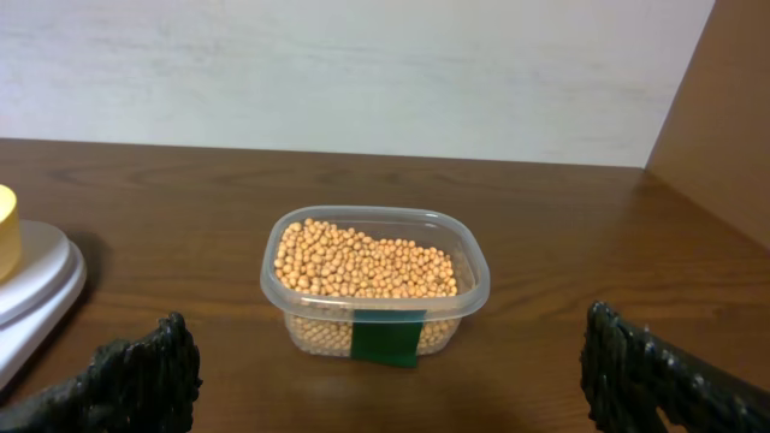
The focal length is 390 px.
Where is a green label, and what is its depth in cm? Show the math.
Position in the image: (386, 342)
Edges: (353, 334), (418, 339)
Size in the image = √((418 - 353)² + (339 - 334)²) = 65 px
Actual size ≈ 4.4 cm
Distance = focal length · actual size / size in the image = 390 · 4.4 / 65 = 26.4 cm
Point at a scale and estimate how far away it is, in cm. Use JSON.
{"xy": [41, 259], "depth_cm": 29.3}
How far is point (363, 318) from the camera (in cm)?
23.6
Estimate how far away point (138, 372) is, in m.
0.07
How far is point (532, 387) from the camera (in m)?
0.28
